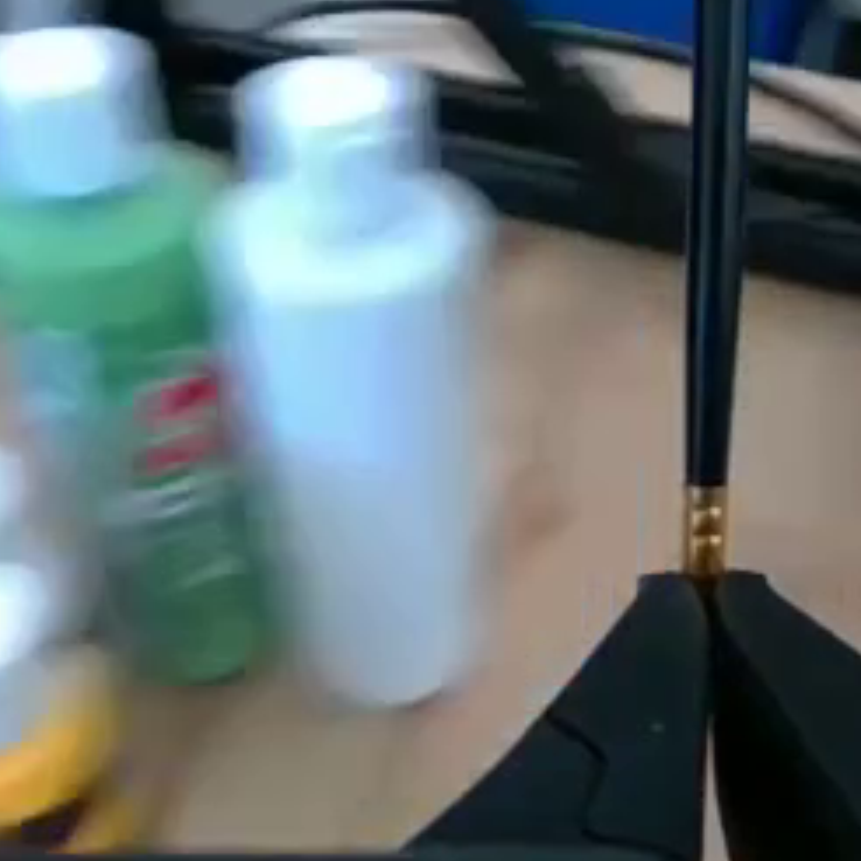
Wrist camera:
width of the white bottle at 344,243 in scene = 46mm
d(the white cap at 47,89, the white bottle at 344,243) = 56mm
